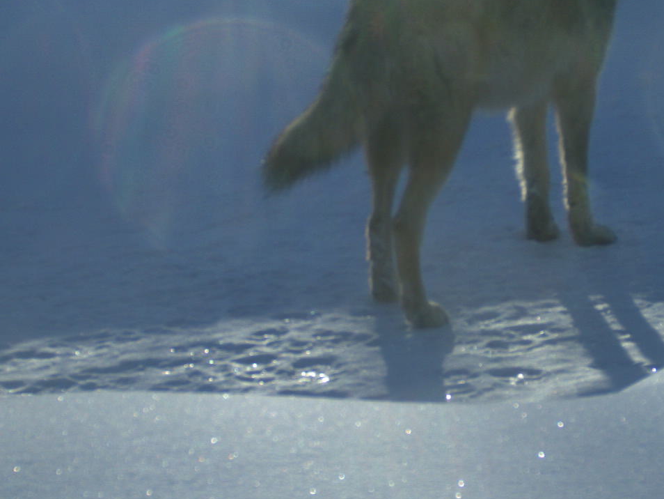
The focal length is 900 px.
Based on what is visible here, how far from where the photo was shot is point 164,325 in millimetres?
3440

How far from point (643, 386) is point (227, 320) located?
178 centimetres

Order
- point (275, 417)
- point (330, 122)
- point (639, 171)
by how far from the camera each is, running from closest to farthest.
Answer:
point (275, 417) < point (330, 122) < point (639, 171)

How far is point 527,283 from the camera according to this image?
385cm

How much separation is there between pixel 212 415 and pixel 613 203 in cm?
342

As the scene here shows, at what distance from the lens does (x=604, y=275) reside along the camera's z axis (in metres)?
3.83

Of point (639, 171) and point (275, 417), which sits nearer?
point (275, 417)

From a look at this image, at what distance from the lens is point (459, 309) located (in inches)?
142

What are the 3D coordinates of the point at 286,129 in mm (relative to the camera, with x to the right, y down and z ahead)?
(-184, -492, 3749)

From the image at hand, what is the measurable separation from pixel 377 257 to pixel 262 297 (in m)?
0.51

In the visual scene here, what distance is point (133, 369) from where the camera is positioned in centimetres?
302

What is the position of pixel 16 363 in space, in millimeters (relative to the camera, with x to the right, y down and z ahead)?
(-1094, 399, 3143)

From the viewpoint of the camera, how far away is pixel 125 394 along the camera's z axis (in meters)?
2.19

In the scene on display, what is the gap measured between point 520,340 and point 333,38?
378cm

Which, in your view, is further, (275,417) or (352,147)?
(352,147)

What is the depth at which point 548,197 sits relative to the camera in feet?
15.0

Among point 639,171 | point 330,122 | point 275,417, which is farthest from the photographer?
point 639,171

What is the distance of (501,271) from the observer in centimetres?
405

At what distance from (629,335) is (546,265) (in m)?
0.99

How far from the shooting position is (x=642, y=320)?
3248mm

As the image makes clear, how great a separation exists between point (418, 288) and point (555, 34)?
1489 millimetres

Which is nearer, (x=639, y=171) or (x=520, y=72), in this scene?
(x=520, y=72)

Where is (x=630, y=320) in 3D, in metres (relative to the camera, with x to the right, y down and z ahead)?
(1.11, 0.26, 3.26)
